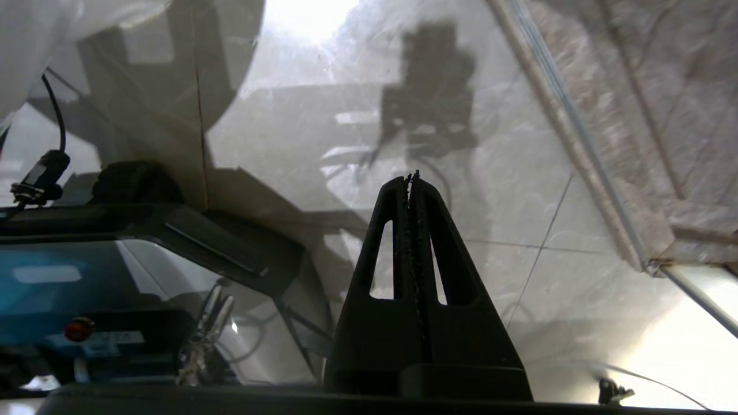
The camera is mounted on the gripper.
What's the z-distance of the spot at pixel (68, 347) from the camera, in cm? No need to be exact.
Maybe 44 centimetres.
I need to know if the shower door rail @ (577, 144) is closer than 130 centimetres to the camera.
yes
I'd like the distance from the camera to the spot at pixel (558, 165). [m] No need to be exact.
0.59 metres or so.
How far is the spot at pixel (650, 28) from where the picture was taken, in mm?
Maybe 484 millimetres.
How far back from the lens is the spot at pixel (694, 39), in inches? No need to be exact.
I'd say 19 inches.
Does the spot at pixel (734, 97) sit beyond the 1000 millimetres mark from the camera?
no
